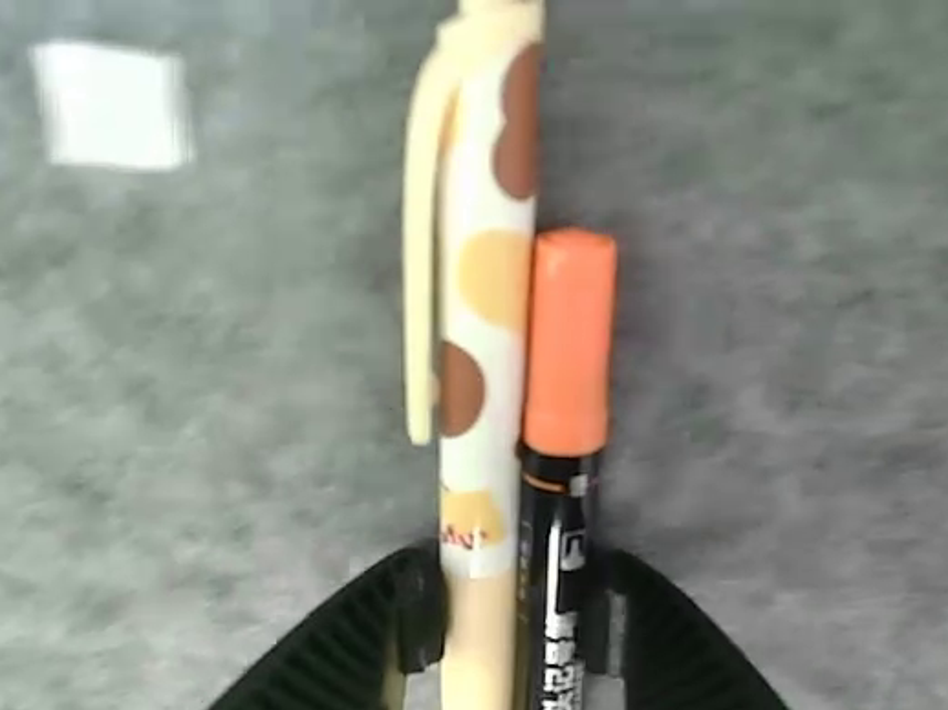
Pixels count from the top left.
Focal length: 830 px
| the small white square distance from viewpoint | 127 millimetres |
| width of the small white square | 23 millimetres |
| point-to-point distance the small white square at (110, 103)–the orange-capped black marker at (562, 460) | 87 millimetres |
